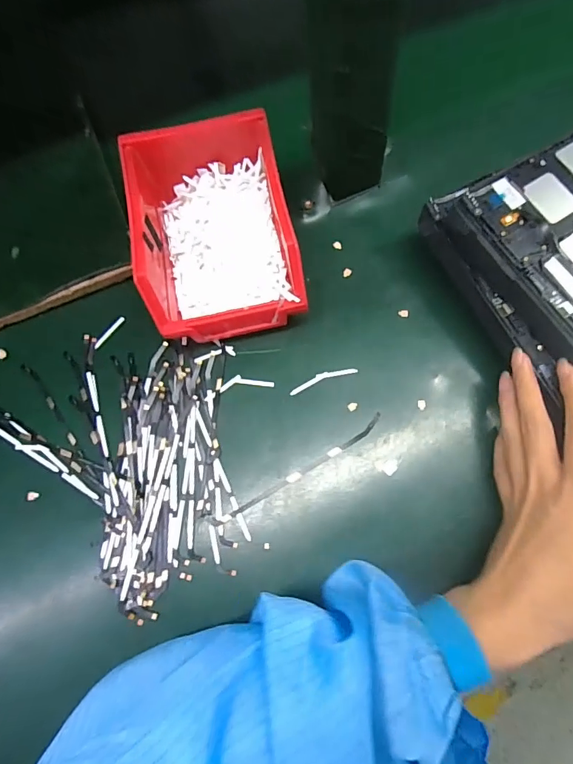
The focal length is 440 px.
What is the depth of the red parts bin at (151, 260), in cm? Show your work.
Endpoints: (189, 122), (230, 337)
Physical size: about 16.3 cm
Apparent size = sqrt((230 - 189)^2 + (337 - 122)^2) = 219 px
Distance = focal length * physical size / apparent size = 440 * 16.3 / 219 = 32.7 cm
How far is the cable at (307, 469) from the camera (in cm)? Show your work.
Endpoints: (214, 525), (378, 421)
Physical size: about 13.9 cm
Apparent size = sqrt((378 - 214)^2 + (525 - 421)^2) = 194 px
Distance = focal length * physical size / apparent size = 440 * 13.9 / 194 = 31.5 cm
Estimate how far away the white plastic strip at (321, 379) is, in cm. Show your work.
Endpoints: (289, 394), (357, 369)
Physical size: about 5.5 cm
Apparent size = sqrt((357 - 289)^2 + (394 - 369)^2) = 72 px
Distance = focal length * physical size / apparent size = 440 * 5.5 / 72 = 33.6 cm
